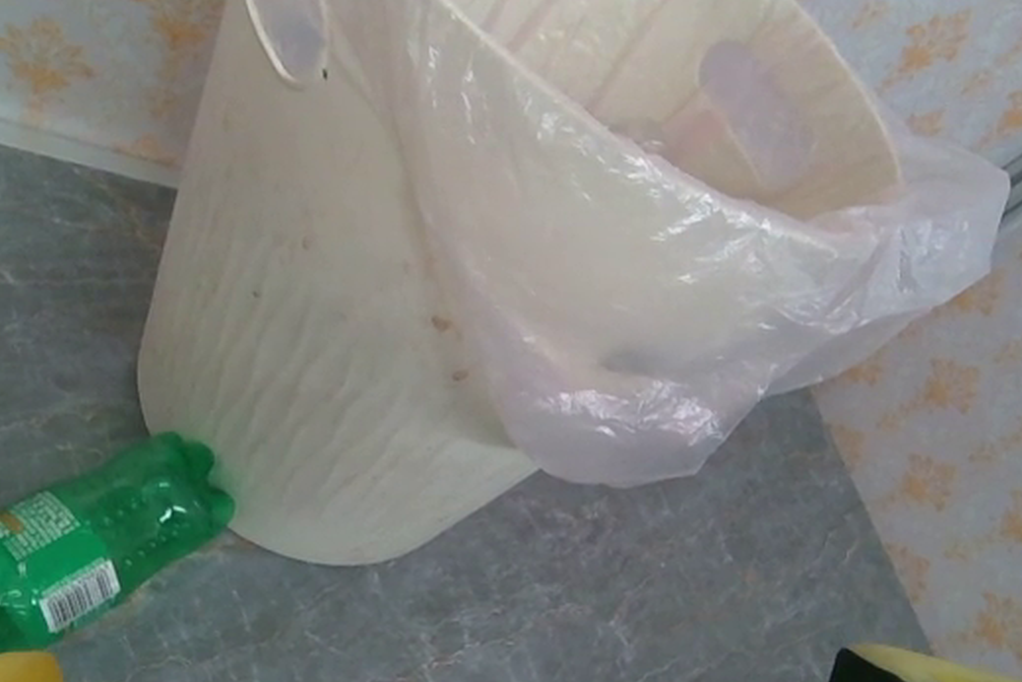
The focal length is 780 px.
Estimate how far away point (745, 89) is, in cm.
37.1
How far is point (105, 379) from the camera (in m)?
0.419
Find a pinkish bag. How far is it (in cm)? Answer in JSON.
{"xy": [678, 302], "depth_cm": 20.4}
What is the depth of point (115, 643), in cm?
35.2
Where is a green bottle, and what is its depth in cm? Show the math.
Pixel: (48, 558)
Endpoints: (12, 507), (77, 626)
Span in the image = √((77 - 12)² + (626 - 507)²) = 136 px
Physical span ≈ 5.5 cm
Depth = focal length · physical span / span in the image = 780 · 5.5 / 136 = 31.5 cm
